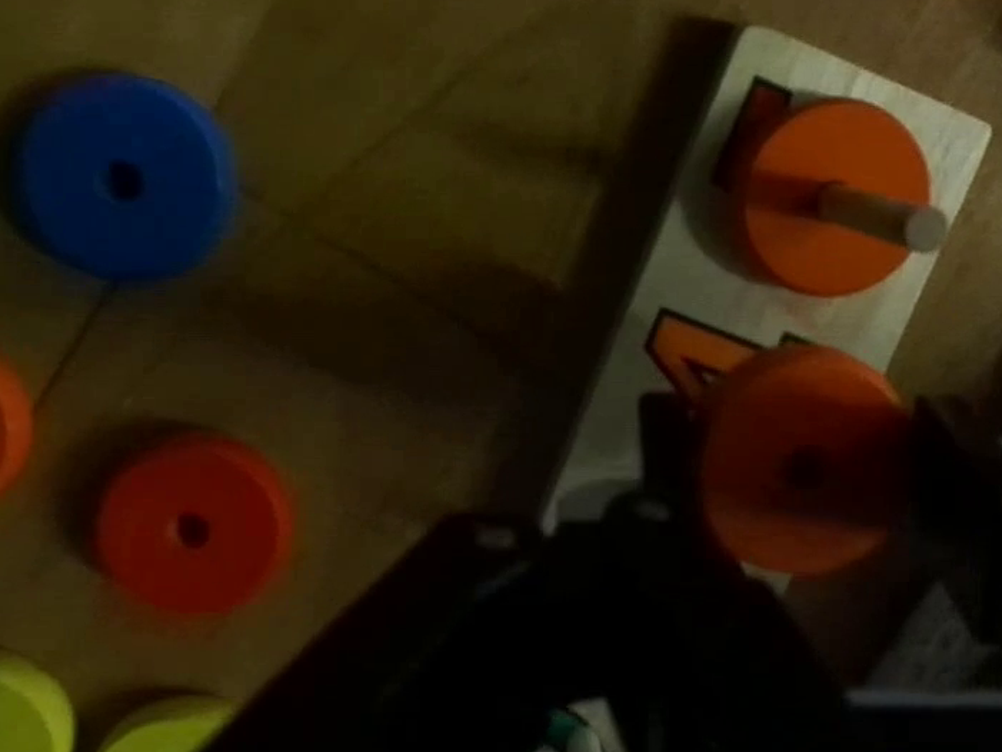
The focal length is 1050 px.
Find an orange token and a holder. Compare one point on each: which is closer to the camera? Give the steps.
Orange token: pixel (811, 421), depth: about 16.0 cm
Holder: pixel (955, 135), depth: about 21.1 cm
Compare the depths: 16.0 < 21.1
Closer to the camera: orange token
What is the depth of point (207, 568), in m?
0.212
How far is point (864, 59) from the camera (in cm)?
21.3
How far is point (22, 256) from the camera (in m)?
0.204
